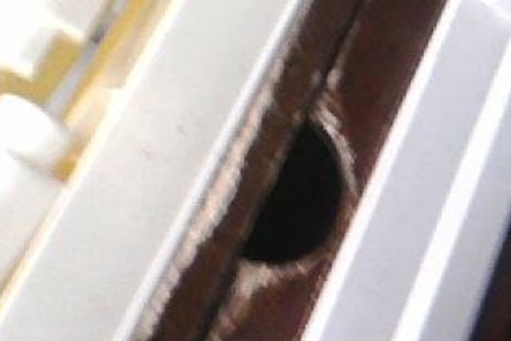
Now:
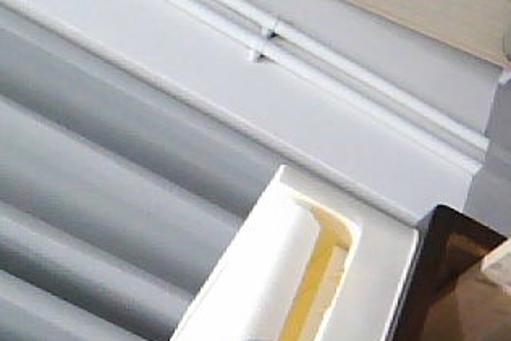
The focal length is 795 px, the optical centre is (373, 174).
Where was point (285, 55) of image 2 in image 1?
out of view
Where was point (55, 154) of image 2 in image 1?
out of view
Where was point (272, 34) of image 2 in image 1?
out of view
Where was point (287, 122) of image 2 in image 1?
out of view
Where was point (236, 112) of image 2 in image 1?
out of view
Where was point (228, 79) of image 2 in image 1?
out of view
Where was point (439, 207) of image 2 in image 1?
out of view
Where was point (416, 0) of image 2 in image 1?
out of view
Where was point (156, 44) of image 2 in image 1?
out of view
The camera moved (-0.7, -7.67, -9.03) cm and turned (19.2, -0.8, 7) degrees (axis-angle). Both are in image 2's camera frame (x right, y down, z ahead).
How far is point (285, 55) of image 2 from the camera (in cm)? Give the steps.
Match in image 1: out of view, so can't triangulate
Depth by eye ≈ 110.0 cm
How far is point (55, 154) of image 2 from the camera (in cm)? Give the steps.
Match in image 1: out of view, so can't triangulate
Depth by eye ≈ 90.1 cm
